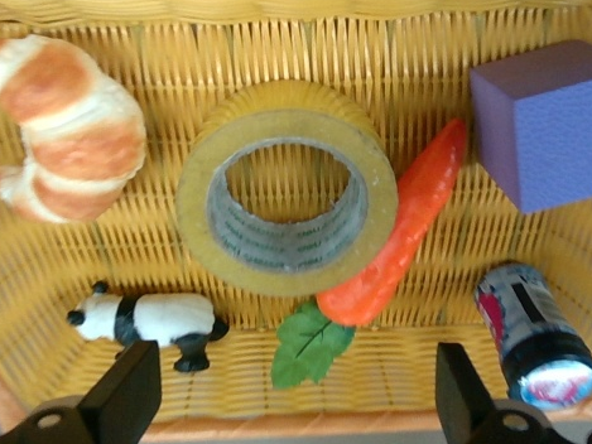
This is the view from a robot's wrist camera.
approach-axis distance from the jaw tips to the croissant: 66 mm
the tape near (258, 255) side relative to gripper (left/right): Left
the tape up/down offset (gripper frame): 15 mm up
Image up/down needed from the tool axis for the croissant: Up
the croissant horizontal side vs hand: Left
